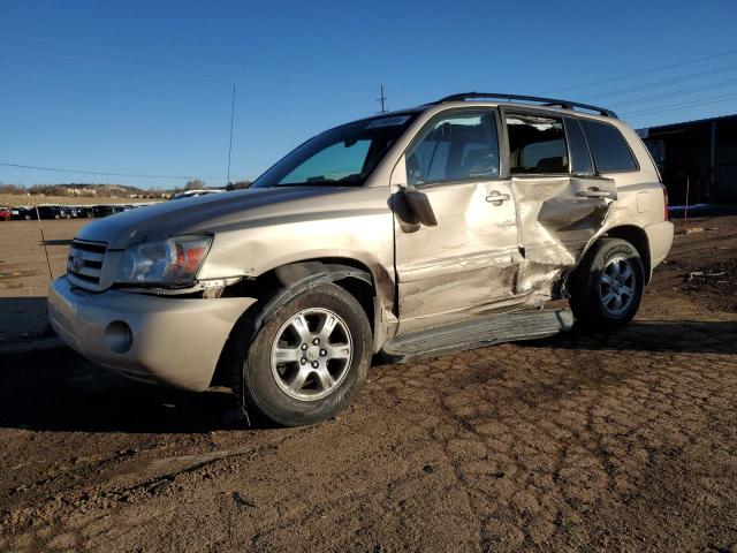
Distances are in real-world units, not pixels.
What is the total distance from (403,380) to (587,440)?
1394 mm

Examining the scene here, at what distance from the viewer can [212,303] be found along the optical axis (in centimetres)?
293

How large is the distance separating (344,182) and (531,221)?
1.49m

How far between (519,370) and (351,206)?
1777 mm

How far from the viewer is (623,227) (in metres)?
5.23

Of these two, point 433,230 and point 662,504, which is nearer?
point 662,504

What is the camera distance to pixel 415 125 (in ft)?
12.9

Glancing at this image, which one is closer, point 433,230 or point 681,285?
point 433,230

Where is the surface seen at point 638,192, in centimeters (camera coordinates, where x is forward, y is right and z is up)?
(519, 241, 74)

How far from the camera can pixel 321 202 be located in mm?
3389

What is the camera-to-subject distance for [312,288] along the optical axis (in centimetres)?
317

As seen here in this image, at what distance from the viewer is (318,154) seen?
450 centimetres

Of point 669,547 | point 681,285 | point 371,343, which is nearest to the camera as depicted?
point 669,547

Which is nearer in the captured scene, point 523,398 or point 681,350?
point 523,398

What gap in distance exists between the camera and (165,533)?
2.24 m

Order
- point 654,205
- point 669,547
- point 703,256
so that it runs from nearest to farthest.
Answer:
point 669,547, point 654,205, point 703,256

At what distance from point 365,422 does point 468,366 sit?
4.19 ft

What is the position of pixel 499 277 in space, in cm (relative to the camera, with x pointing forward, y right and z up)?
(415, 93, 0)

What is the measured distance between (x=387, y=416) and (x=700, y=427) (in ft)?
5.51

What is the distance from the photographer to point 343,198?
3.46 m

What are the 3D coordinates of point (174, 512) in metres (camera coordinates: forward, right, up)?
(2.39, -0.80, -0.97)

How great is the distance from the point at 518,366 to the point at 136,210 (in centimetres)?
286

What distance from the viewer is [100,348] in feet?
9.64
